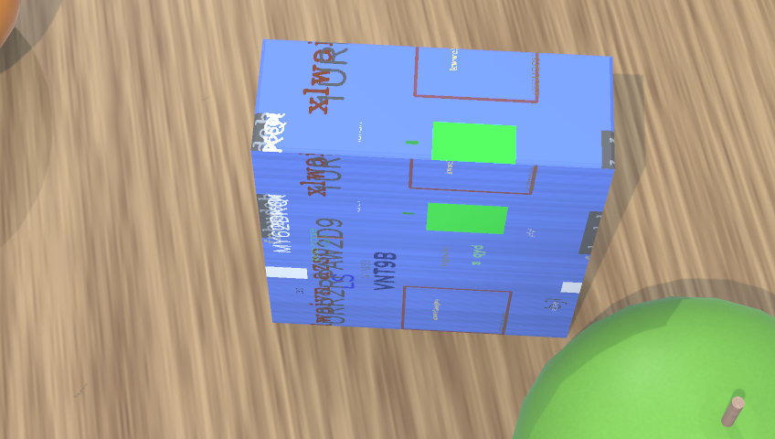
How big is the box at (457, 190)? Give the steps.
Physical span: about 7.6 cm
Opposite edges: (255, 180), (606, 198)
Apparent span = sqrt((606 - 255)^2 + (198 - 180)^2) = 351 px
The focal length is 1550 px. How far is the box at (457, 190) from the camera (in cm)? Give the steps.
Distance = focal length * physical span / apparent span = 1550 * 7.6 / 351 = 33.6 cm
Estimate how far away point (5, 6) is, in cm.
41.0
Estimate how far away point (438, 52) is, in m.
0.34
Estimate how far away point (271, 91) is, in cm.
33.0
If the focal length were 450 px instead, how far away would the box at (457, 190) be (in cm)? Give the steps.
Distance = focal length * physical span / apparent span = 450 * 7.6 / 351 = 9.7 cm
